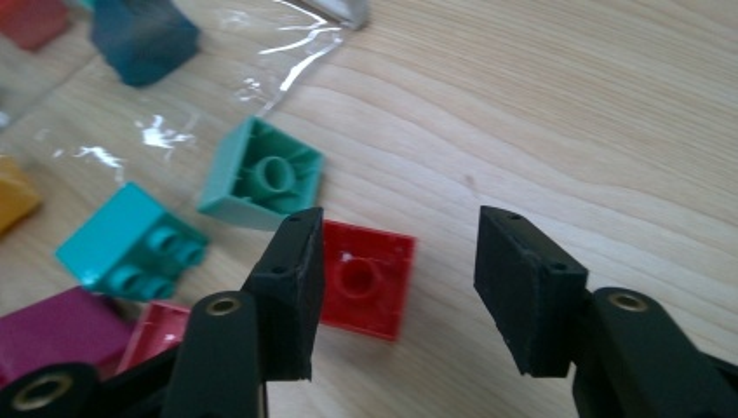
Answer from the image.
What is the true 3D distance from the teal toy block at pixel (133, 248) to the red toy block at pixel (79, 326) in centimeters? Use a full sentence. The vector from the teal toy block at pixel (133, 248) to the red toy block at pixel (79, 326) has a length of 3 cm.
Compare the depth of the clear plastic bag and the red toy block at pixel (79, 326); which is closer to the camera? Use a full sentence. From the camera's viewpoint, the closer of the clear plastic bag and the red toy block at pixel (79, 326) is the red toy block.
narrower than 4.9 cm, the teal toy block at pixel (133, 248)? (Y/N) Y
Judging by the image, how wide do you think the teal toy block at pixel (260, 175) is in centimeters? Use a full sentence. For the teal toy block at pixel (260, 175), the width is 4 cm.
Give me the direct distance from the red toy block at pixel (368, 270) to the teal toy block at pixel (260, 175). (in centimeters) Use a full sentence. The distance from the red toy block at pixel (368, 270) to the teal toy block at pixel (260, 175) is 5 cm.
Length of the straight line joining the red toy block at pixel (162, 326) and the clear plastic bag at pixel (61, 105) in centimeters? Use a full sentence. The Euclidean distance from the red toy block at pixel (162, 326) to the clear plastic bag at pixel (61, 105) measures 13 cm.
